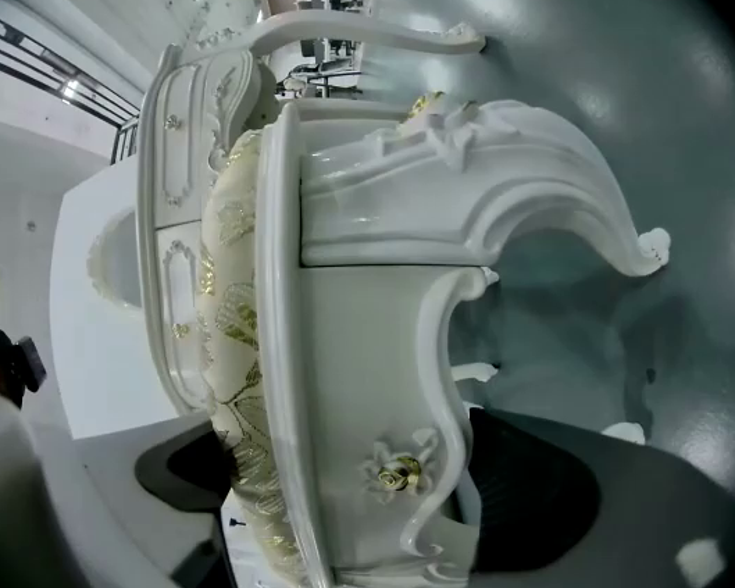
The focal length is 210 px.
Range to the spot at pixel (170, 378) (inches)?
12.4
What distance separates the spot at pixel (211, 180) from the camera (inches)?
11.7
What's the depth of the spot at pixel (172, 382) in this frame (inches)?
12.5
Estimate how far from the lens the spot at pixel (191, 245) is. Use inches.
12.3
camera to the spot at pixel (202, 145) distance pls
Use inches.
10.9
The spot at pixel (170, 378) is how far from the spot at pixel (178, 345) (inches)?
3.6
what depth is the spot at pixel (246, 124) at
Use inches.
12.4
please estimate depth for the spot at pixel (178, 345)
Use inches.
12.3
